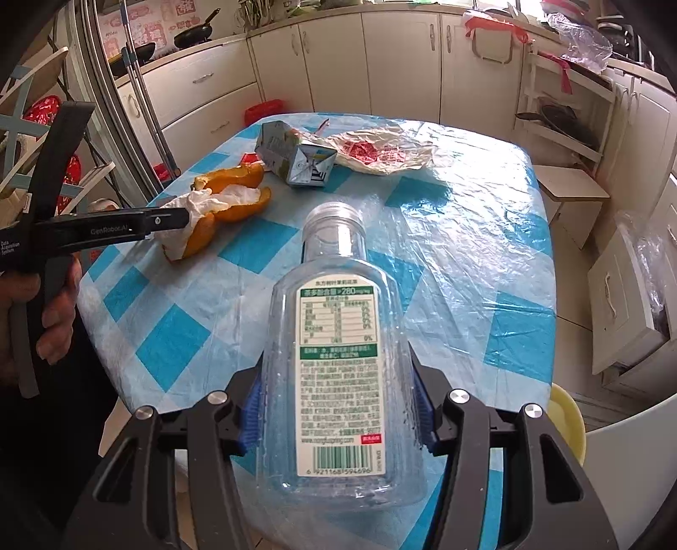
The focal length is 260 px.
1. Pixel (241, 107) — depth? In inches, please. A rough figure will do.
I'd say 49 in.
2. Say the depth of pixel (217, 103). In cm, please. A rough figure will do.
Looks like 109 cm.
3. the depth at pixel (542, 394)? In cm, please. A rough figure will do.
That's 11 cm.
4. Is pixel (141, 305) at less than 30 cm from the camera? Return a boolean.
true
